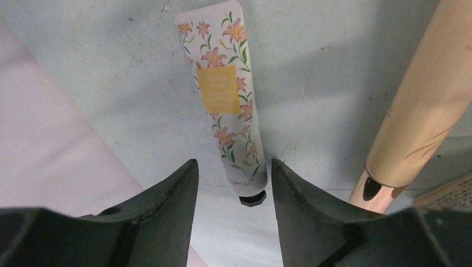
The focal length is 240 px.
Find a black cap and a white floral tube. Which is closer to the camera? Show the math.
Black cap: at (252, 198), depth ≈ 15.0 cm
White floral tube: at (222, 94), depth ≈ 11.6 cm
Depths: 11.6 < 15.0
Answer: white floral tube
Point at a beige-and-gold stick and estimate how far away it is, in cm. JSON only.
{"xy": [417, 105], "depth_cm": 7.6}
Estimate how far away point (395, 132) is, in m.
0.086
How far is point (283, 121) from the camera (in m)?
0.127
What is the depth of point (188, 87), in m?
0.147
